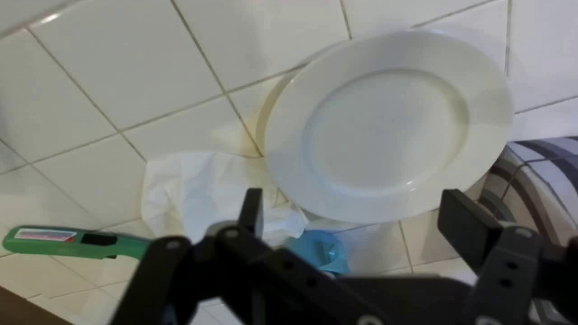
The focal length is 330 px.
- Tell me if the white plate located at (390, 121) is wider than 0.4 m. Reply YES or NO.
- NO
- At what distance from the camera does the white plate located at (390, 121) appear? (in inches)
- Estimated at 11.5 in.
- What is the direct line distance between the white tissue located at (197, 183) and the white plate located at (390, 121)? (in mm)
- I'd say 196 mm.
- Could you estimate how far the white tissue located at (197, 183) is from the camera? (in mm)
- Close to 335 mm.
